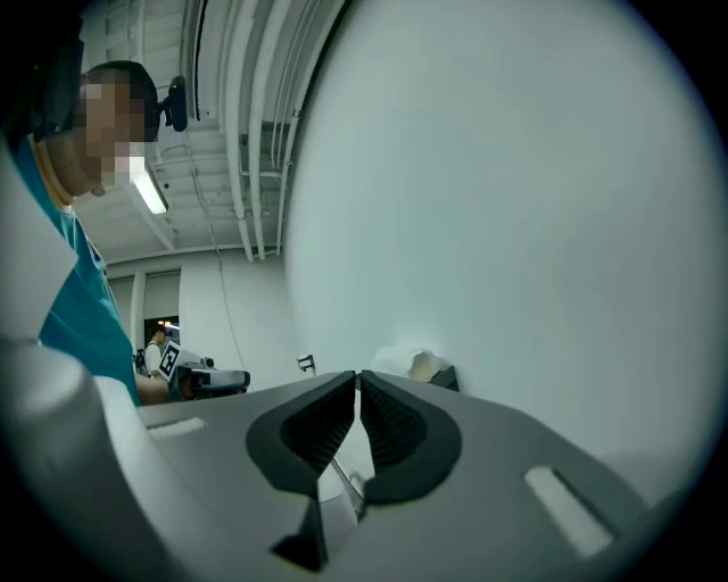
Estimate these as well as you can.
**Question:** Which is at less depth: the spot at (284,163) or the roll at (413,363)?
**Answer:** roll at (413,363)

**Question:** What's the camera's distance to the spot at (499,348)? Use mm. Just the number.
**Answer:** 161

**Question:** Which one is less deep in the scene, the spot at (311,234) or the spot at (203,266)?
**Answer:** spot at (311,234)

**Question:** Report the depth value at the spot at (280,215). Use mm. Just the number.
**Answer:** 1569

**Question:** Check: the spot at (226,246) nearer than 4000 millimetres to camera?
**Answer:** Yes.

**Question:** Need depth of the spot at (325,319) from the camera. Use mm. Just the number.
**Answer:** 750

